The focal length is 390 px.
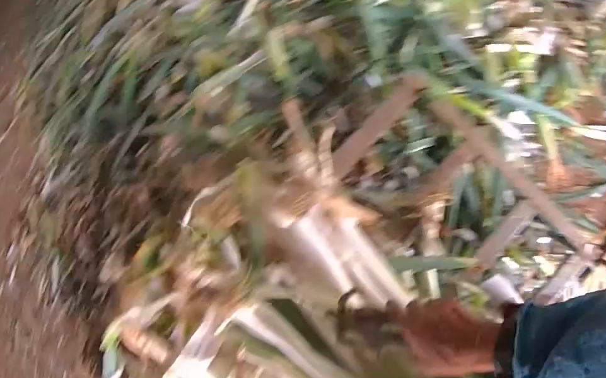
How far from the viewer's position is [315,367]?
55.3cm

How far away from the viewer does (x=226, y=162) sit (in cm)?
87.6

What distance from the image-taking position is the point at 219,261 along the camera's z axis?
61.6cm

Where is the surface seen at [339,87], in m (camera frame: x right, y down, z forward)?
(0.083, -0.261, 0.984)

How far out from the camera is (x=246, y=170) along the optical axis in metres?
0.69

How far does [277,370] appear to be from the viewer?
575 mm

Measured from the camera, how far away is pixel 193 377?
22.39 inches

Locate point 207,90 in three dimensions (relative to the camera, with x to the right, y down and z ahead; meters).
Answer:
(-0.261, -0.255, 0.977)

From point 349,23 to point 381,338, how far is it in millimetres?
798

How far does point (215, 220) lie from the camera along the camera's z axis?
63.1 cm

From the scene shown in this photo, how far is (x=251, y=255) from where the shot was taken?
623 millimetres

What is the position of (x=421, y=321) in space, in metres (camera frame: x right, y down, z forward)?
(0.140, 0.162, 0.437)

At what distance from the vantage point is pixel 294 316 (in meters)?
0.60
